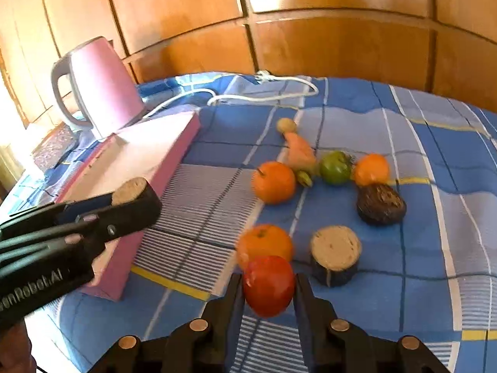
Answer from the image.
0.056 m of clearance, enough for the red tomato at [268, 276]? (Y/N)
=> Y
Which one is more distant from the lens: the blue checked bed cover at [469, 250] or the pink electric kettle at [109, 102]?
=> The pink electric kettle
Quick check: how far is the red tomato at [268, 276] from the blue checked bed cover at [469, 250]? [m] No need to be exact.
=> 0.17 m
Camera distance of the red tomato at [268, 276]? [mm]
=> 102 mm
